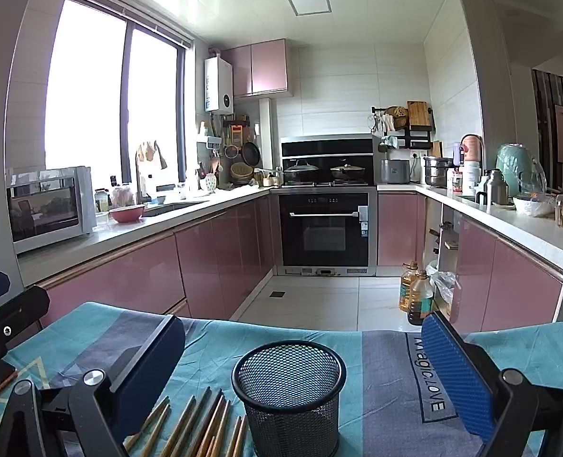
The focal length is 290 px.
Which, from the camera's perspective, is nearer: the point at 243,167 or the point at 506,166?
the point at 506,166

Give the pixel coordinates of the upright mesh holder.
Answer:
(287, 402)

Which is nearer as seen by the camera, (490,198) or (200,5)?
(490,198)

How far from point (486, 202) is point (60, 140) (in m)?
2.144

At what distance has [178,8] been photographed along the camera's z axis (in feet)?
5.345

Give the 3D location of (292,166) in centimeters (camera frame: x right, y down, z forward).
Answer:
(9.4, -55.9, 261.8)

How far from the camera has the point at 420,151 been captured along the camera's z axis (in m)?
2.545

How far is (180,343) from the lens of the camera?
0.100 m

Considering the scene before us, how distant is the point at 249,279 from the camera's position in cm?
209.2

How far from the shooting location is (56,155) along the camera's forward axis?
3.792 feet

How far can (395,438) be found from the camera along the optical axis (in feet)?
0.689

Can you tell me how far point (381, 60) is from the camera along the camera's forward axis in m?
2.483

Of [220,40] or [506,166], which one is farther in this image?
[220,40]

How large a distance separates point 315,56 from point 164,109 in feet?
5.265

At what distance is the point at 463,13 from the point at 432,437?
2.137 meters

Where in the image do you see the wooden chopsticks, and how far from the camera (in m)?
(200, 453), 0.207 m

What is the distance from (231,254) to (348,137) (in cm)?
161.9

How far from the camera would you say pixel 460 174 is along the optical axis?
157.1 cm

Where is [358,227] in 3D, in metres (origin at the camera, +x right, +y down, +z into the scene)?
(0.635, -0.011, 2.354)
